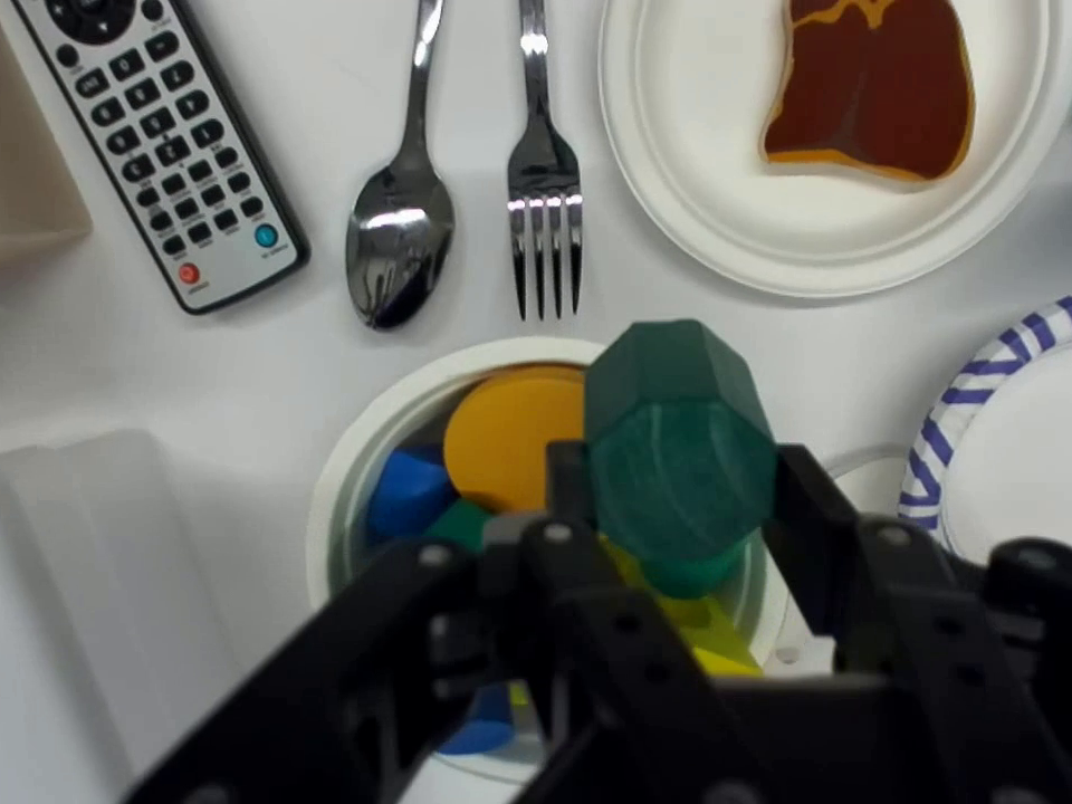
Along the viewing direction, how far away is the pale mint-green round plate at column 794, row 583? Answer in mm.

I can't see the pale mint-green round plate here.

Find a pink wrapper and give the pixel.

I can't find the pink wrapper in this picture.

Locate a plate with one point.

column 692, row 123

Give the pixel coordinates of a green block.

column 678, row 447

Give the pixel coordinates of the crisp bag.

There isn't a crisp bag in this view.

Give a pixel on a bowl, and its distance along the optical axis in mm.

column 327, row 514, 256 millimetres

